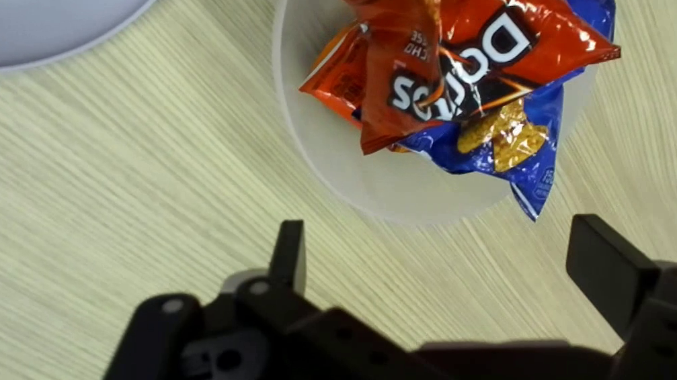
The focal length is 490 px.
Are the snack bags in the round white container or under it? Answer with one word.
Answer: In
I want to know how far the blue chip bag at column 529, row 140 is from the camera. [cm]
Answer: 27
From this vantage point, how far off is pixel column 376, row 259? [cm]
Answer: 41
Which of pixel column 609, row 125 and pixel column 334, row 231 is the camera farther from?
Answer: pixel column 609, row 125
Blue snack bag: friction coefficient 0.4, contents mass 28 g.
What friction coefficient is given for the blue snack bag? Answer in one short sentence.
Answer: The blue snack bag's friction coefficient is given as 0.4.
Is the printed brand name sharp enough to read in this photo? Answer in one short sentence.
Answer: Yes, the large lettering is readable, although it appears upside down.
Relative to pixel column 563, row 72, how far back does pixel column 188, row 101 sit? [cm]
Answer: 8
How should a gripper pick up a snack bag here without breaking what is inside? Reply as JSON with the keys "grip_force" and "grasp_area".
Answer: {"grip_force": "gentle", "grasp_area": "a sealed edge or corner of the bag"}
